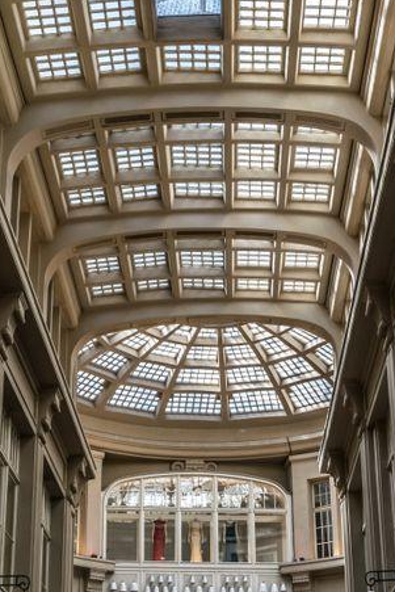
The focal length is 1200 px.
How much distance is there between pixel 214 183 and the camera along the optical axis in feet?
88.4

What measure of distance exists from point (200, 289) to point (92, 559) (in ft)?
39.5

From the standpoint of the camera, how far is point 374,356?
994 inches

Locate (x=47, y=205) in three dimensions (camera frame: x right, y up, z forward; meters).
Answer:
(-3.29, 1.99, 26.31)

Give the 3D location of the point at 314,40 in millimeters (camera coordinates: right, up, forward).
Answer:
(2142, 4691, 21996)

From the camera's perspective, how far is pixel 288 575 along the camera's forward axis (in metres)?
41.1

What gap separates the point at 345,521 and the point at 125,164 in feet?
38.4

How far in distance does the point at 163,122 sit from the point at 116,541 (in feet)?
70.9

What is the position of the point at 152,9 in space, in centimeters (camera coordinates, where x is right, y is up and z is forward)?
(-78, 499, 2092)

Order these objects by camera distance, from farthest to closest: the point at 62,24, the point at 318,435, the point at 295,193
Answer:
1. the point at 318,435
2. the point at 295,193
3. the point at 62,24

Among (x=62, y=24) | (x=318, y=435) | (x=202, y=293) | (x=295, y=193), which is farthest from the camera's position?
(x=318, y=435)

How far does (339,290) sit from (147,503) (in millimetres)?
14861

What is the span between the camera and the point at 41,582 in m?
26.7

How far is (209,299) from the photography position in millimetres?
32002

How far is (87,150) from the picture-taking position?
2486cm

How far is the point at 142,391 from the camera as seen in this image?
4214 cm

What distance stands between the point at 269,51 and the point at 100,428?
2175 cm

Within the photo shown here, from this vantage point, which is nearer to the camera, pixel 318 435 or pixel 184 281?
pixel 184 281

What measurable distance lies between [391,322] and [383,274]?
88 cm

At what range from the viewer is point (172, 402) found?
1690 inches

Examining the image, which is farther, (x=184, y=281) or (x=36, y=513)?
(x=184, y=281)

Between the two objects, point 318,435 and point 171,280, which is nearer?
point 171,280

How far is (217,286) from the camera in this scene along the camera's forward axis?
106ft
